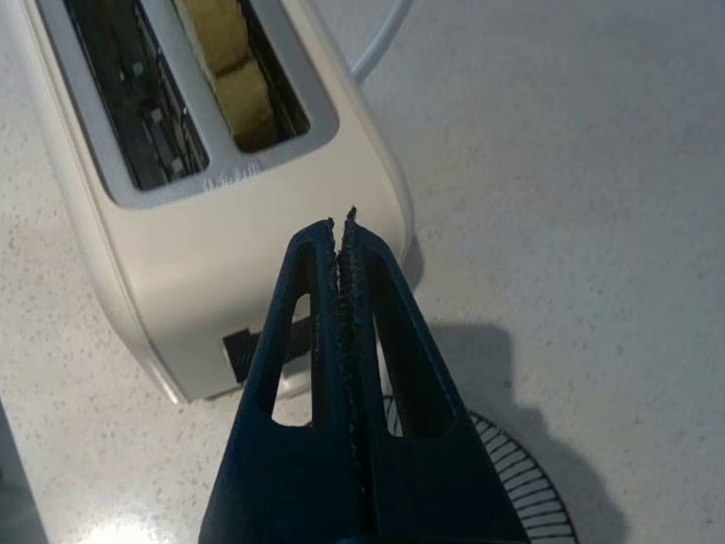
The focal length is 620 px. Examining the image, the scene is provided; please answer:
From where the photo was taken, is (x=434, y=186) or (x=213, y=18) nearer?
(x=213, y=18)

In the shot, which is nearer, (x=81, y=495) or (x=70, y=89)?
(x=70, y=89)

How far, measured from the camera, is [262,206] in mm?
225

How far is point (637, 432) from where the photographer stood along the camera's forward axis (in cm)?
40.0

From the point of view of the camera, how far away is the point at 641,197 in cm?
45.4

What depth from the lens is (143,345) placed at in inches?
8.63

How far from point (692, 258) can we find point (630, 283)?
4.9 cm

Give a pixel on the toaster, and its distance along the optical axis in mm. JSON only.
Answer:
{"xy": [196, 246], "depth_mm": 217}

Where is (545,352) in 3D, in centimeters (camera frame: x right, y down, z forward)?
(11.3, 5.0, 40.7)

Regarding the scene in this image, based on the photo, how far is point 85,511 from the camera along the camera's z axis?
32.9cm

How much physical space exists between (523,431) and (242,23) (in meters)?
0.29

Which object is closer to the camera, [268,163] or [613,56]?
[268,163]

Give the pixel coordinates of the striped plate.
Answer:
(521, 506)

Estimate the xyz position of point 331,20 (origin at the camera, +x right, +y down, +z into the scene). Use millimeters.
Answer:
(-24, -186, 460)

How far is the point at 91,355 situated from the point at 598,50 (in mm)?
423

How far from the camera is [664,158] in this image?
0.47m

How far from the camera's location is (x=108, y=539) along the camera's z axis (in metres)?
0.33

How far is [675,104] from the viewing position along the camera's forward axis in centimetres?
48.4

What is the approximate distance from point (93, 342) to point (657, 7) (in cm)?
48.5
